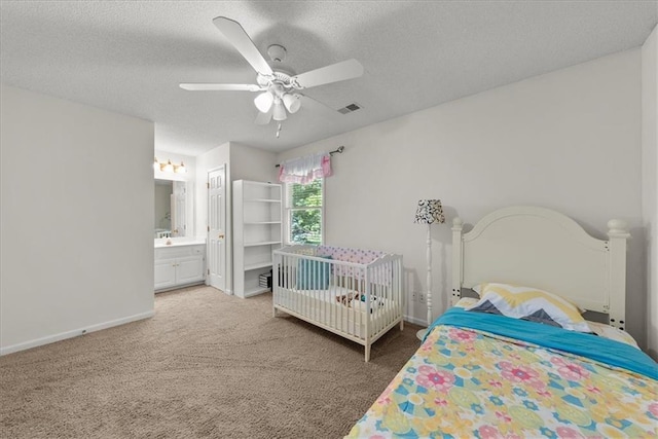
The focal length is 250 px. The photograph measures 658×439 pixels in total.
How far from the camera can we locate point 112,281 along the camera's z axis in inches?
112

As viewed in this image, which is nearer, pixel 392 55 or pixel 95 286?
pixel 392 55

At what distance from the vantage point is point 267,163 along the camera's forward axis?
4.46 m

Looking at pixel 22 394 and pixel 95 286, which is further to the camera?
pixel 95 286

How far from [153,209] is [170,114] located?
3.84ft

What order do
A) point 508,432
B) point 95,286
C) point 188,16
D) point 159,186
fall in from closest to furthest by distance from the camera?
point 508,432, point 188,16, point 95,286, point 159,186

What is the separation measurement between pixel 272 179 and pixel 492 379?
13.5ft

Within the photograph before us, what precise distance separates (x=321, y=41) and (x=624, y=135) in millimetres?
2275

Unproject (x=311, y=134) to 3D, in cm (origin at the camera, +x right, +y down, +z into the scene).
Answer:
(-26, -121, 356)

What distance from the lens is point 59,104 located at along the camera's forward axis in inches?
98.7

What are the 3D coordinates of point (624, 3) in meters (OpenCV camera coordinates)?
(1.67, -1.22, 1.41)

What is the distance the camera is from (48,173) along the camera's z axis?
2.47 m

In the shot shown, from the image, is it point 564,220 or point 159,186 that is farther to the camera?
point 159,186

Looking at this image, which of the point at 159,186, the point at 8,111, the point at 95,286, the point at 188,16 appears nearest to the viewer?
the point at 188,16

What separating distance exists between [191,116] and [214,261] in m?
2.43

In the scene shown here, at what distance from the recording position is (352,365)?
210 cm

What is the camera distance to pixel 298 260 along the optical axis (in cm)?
284

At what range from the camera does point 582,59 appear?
1.90m

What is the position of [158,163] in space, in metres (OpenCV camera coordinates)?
(-2.87, -0.93, 4.23)

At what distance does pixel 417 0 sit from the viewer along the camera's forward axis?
1.38 meters

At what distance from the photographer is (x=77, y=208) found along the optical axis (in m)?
2.62

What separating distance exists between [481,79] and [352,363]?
269cm

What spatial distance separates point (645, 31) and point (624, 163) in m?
0.84
